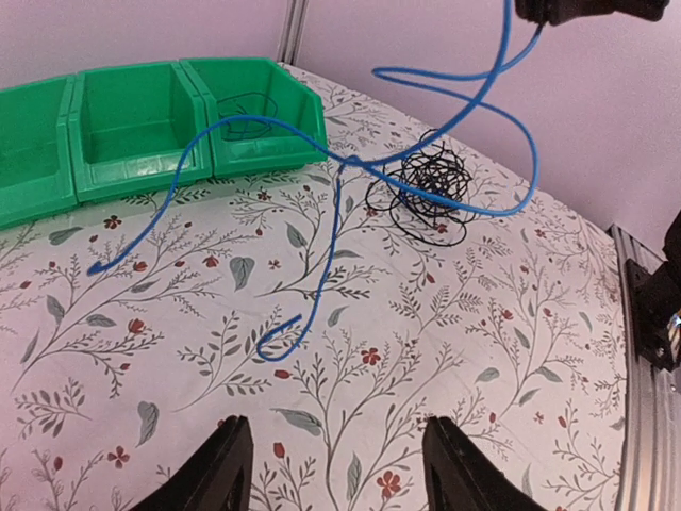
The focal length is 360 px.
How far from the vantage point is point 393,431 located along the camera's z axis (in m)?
0.20

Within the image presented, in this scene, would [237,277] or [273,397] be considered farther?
[237,277]

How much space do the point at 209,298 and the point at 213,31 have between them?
20.07 inches

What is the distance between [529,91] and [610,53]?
0.518 feet

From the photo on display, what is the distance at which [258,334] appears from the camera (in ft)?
0.76

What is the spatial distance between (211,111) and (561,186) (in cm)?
57.2

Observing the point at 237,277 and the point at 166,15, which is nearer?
the point at 237,277

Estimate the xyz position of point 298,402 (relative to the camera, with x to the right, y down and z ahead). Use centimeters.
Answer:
(-2.3, 9.2, 20.5)

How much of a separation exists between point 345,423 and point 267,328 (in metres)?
0.08

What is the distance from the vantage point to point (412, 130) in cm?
54.2

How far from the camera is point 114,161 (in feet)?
0.83

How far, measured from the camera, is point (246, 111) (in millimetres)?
445

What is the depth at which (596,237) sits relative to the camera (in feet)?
1.51

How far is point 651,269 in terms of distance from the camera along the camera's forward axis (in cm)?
44.8

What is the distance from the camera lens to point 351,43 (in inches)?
24.86

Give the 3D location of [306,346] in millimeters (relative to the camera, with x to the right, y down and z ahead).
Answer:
(-20, 64, 236)

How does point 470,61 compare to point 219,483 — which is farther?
point 470,61
